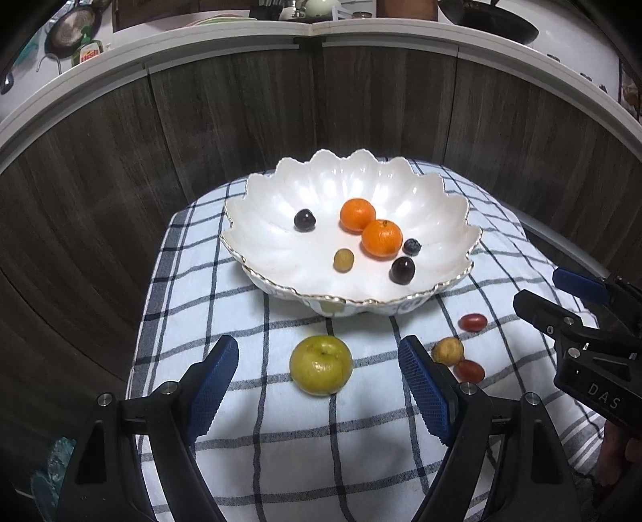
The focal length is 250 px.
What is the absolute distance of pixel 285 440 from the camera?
0.159 metres

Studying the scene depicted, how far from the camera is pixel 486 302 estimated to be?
0.231 meters

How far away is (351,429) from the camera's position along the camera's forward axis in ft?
0.537

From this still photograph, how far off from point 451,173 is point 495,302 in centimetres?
31.5

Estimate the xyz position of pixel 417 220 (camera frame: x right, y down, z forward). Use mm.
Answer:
(135, -73, 311)

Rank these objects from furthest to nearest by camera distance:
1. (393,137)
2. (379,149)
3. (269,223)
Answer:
(379,149), (393,137), (269,223)

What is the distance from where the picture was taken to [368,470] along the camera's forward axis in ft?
0.456

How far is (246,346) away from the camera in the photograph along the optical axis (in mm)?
217

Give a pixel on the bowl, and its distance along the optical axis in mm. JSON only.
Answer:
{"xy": [449, 224], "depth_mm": 267}

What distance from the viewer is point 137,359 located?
19.9 centimetres

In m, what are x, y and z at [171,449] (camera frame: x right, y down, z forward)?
(-0.039, 0.047, 0.045)

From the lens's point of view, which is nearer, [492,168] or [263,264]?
[263,264]

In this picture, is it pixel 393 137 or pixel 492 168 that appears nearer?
pixel 492 168

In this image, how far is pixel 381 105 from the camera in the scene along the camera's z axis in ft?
1.608

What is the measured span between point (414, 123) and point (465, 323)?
1.606ft

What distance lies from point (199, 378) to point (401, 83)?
0.629 metres

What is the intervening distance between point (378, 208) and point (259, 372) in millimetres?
270

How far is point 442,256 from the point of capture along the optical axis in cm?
25.0
